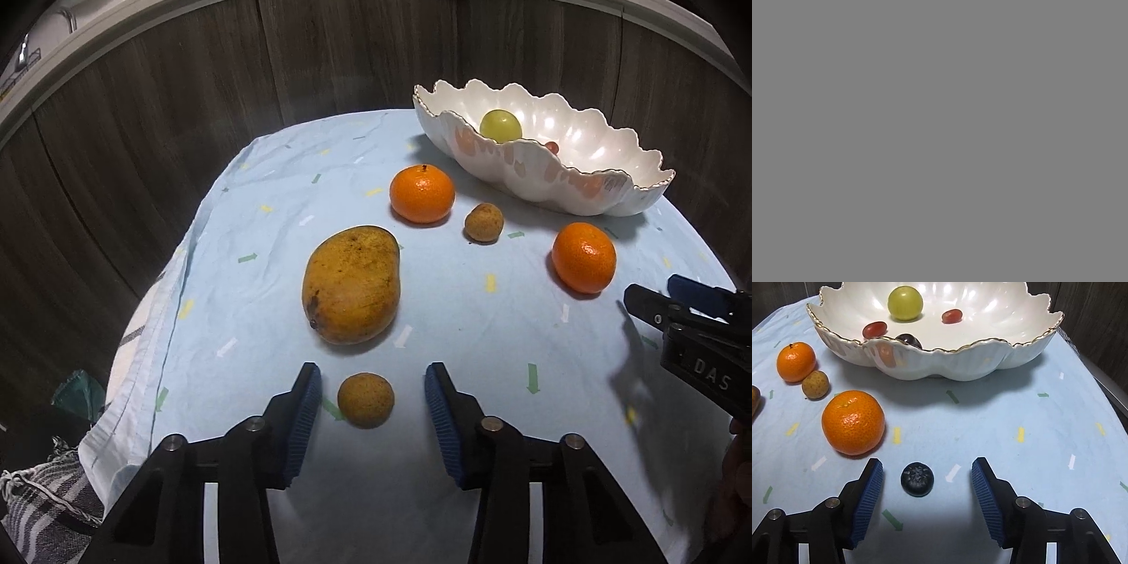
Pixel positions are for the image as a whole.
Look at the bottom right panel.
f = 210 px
### I'm about to grab the dark blueberry @ (917,478). How wide is it in mm? Reply in plain English.
21mm wide.

### Between the dark blueberry @ (917,478) and the cloth-covered round table @ (1041,418), which is further from where the shot was taken? Reply in plain English.
The cloth-covered round table sits farther back.

### In this image, which is closer: the white scalloped bowl @ (1021,354) or the green fruit @ (905,303)? Reply in plain English.
The white scalloped bowl is nearer.

